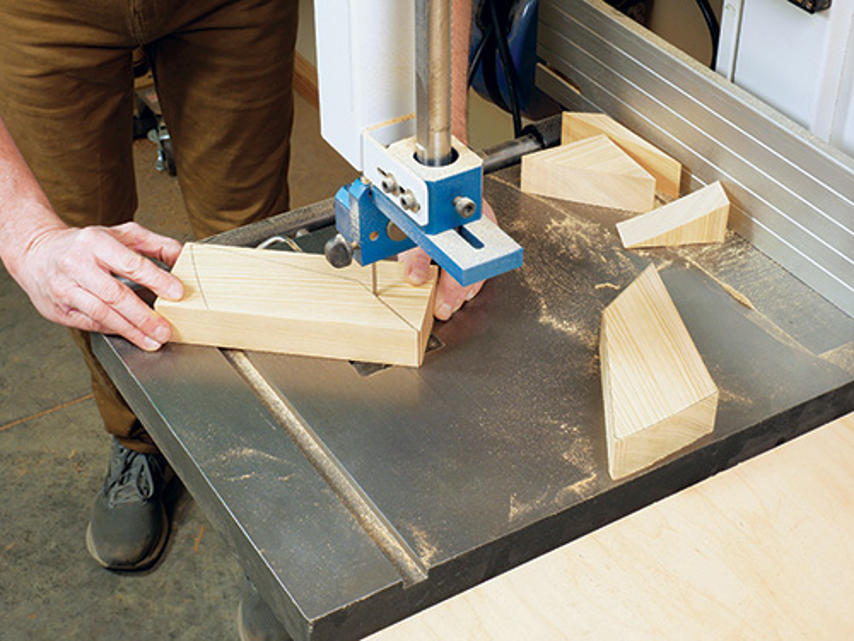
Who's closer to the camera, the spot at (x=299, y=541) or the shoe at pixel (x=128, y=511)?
the spot at (x=299, y=541)
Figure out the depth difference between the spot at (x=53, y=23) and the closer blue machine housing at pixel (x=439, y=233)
approximately 0.51 metres
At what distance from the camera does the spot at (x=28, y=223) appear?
approximately 1.57 metres
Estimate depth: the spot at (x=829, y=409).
approximately 1.42 metres
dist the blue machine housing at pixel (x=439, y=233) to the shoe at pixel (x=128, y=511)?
approximately 1.03 metres
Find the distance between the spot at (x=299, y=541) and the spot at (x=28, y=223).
approximately 0.48 metres
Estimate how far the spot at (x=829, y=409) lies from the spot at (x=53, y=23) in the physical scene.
approximately 0.92 metres
